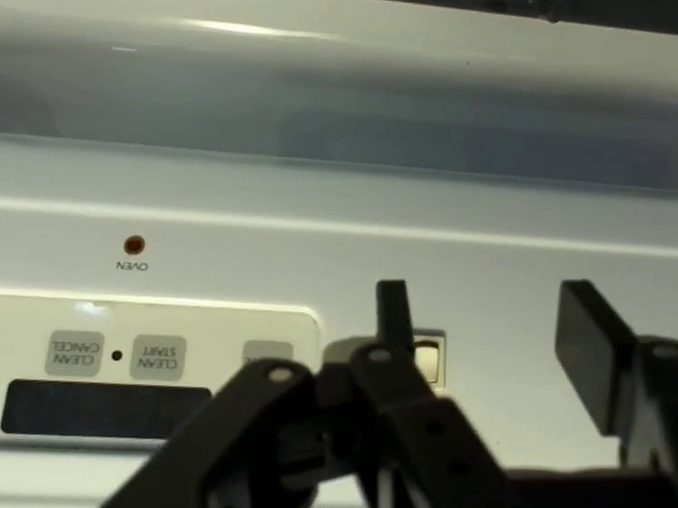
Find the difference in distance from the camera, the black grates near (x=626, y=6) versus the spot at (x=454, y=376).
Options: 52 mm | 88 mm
88 mm
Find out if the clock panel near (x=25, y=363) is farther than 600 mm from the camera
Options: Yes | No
No
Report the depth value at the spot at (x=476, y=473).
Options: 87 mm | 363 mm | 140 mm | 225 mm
87 mm
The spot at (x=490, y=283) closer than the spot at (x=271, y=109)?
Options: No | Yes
Yes
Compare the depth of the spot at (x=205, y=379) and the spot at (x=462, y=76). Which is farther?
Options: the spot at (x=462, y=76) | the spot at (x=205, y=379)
the spot at (x=462, y=76)
